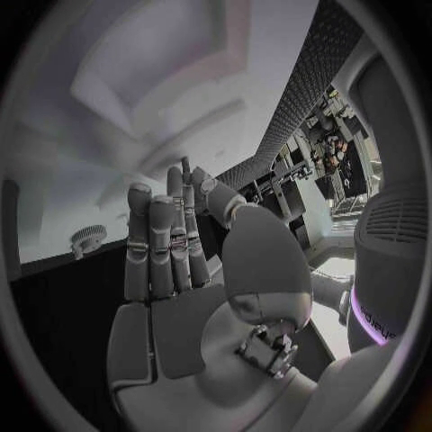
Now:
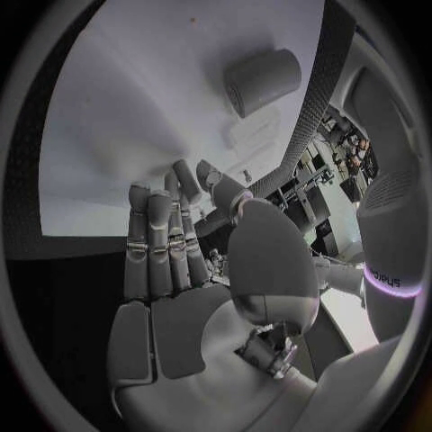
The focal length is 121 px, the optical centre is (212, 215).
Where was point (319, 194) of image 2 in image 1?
[296, 190]
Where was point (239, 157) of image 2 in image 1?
[165, 132]
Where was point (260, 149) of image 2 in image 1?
[216, 119]
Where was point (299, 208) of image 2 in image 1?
[273, 201]
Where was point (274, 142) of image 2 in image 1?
[245, 109]
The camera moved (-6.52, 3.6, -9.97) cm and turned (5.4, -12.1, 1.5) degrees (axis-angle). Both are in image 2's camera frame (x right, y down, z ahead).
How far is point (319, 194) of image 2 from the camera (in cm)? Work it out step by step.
Same point in image 1: (296, 190)
Lens distortion: too large to triangulate
Depth: about 108.6 cm
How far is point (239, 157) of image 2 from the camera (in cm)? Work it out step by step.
Same point in image 1: (165, 132)
Lens distortion: too large to triangulate
Depth: about 19.2 cm
